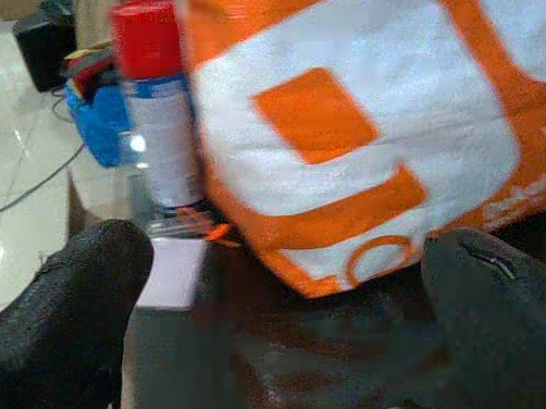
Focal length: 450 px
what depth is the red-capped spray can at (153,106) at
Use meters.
0.378 meters.
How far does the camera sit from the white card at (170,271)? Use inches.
15.0 inches.
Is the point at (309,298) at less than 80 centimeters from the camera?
Yes.
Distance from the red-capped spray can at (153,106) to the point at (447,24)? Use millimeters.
235 millimeters.
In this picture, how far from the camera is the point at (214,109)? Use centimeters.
29.4 centimeters.
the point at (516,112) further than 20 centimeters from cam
Yes.
